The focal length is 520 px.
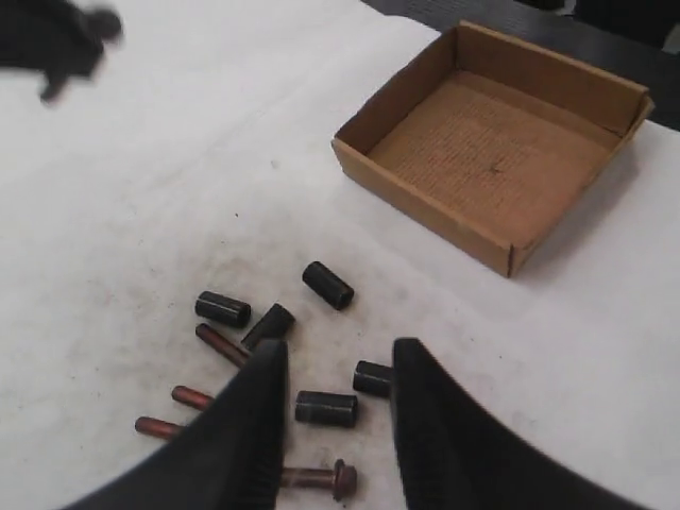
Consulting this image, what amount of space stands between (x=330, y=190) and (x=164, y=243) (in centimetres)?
13.5

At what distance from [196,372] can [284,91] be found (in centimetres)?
25.7

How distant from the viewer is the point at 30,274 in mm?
412

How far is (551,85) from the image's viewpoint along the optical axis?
0.389m

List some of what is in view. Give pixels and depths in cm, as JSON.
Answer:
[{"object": "box", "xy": [500, 149], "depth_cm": 38.6}]

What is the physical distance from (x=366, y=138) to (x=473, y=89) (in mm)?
100

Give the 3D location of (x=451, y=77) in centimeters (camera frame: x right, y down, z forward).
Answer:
(9.1, -12.9, 43.6)

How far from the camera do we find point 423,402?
88mm

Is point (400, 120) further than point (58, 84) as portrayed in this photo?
Yes

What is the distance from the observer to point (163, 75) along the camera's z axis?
519 millimetres

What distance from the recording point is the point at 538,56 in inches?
15.09

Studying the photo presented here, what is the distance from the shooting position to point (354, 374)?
0.993 feet

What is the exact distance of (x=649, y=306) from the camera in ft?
1.000

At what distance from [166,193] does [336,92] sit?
168 mm

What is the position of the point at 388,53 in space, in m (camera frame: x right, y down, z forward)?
(0.042, -0.160, 0.468)

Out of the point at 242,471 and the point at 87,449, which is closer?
the point at 242,471

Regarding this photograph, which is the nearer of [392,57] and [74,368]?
[74,368]

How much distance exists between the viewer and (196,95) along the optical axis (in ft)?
1.615
